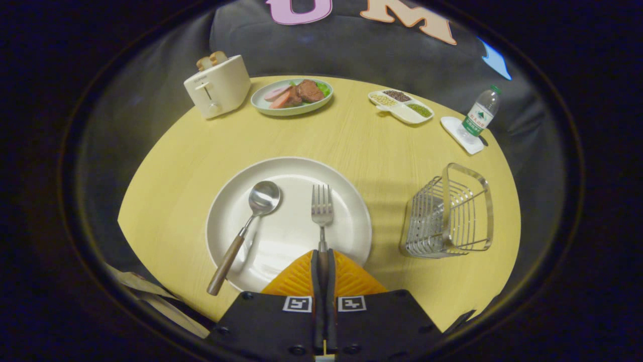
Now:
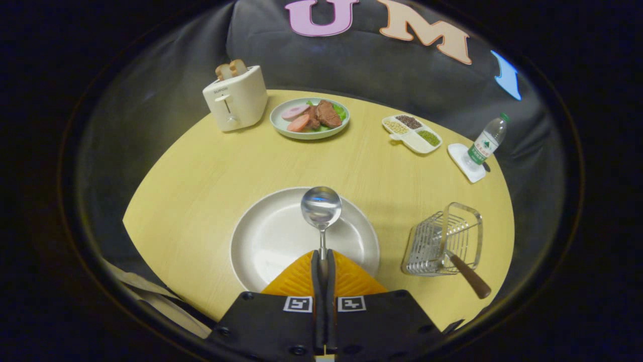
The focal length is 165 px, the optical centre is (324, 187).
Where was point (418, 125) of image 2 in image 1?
[407, 98]
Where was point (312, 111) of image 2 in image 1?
[294, 90]
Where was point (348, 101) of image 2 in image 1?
[333, 80]
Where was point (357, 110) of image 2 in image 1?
[342, 87]
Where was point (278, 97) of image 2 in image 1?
[261, 83]
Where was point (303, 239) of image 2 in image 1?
[285, 217]
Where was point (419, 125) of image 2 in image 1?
[408, 99]
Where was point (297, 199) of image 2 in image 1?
[279, 174]
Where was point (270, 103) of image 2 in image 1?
[253, 89]
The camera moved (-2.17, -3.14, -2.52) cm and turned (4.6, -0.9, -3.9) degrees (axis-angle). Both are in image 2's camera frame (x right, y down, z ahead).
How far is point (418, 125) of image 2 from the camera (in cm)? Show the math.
Same point in image 1: (407, 98)
Lens distortion: too large to triangulate
Depth ≈ 41.8 cm
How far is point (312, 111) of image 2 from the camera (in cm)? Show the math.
Same point in image 1: (294, 90)
Lens distortion: too large to triangulate
Depth ≈ 40.7 cm
